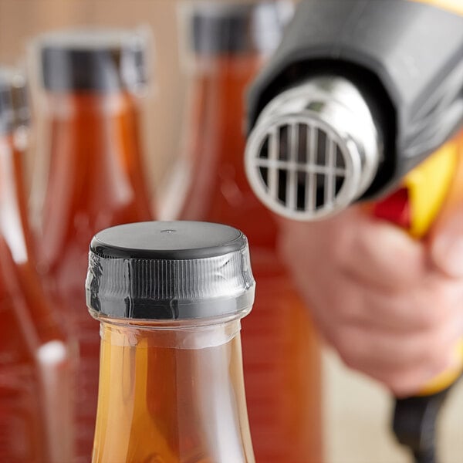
the metal nozzle grille grasp width (meters) = 0.034
the heat gun nozzle width (meters) = 0.039
the yellow heat gun handle-the heat gun nozzle closer to camera = heat gun nozzle
depth at the metal nozzle grille (meters) = 0.469
